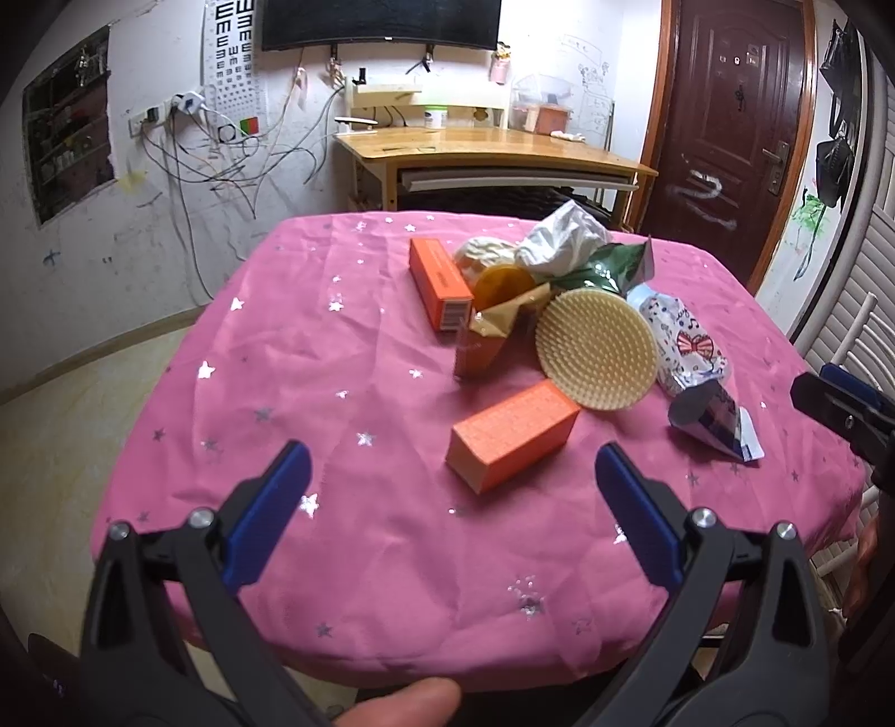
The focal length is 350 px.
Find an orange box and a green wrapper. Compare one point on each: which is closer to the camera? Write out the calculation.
Orange box: at (492, 445), depth ≈ 12.8 cm
Green wrapper: at (613, 268), depth ≈ 20.1 cm
Compare the depths: 12.8 < 20.1
Answer: orange box
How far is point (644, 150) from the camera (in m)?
1.455
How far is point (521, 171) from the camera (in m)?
0.908
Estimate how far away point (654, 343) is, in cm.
15.9
